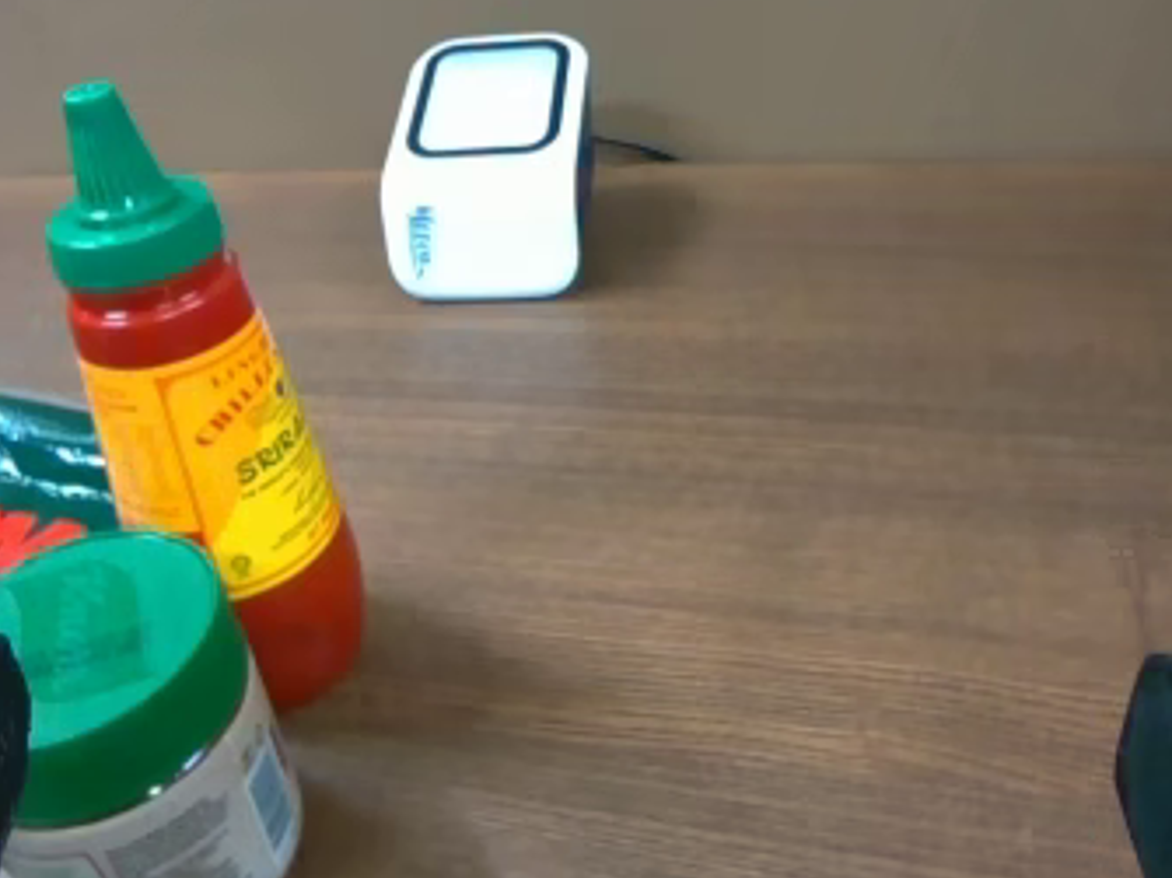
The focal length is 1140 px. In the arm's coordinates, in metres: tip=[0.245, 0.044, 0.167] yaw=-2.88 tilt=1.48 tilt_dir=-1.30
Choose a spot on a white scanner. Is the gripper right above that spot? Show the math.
White scanner: pixel (488, 169)
Going straight down, the gripper lands: below the image
Gap right in the image ≈ -0.056 m
Gap up in the image ≈ 0.402 m
Image right, in the arm's axes = (cos(yaw), sin(yaw)) = (cos(-2.88), sin(-2.88)) = (-0.966, -0.259)
Image up, in the arm's axes = (-sin(yaw), cos(yaw)) = (0.259, -0.966)
Move = gap right × image right + gap up × image up = -0.056 × (-0.966, -0.259) + 0.402 × (0.259, -0.966) = (0.158, -0.374) m
Goal = tip + move = (0.245, 0.044) + (0.158, -0.374) = (0.403, -0.330) m
Distance to move = √(0.158² + (-0.374)²) = 0.406 m
Lined up (within 0.02 m)? 0.406 ≥ 0.02, so no
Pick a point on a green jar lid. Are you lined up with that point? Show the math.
Green jar lid: pixel (113, 613)
Going straight down, the gripper lands: below the image
Gap right in the image ≈ -0.107 m
Gap up in the image ≈ 0.106 m
Image right, in the arm's axes = (cos(yaw), sin(yaw)) = (cos(-2.88), sin(-2.88)) = (-0.966, -0.259)
Image up, in the arm's axes = (-sin(yaw), cos(yaw)) = (0.259, -0.966)
Move = gap right × image right + gap up × image up = -0.107 × (-0.966, -0.259) + 0.106 × (0.259, -0.966) = (0.131, -0.075) m
Goal = tip + move = (0.245, 0.044) + (0.131, -0.075) = (0.376, -0.031) m
Distance to move = √(0.131² + (-0.075)²) = 0.151 m
Lined up (within 0.02 m)? 0.151 ≥ 0.02, so no
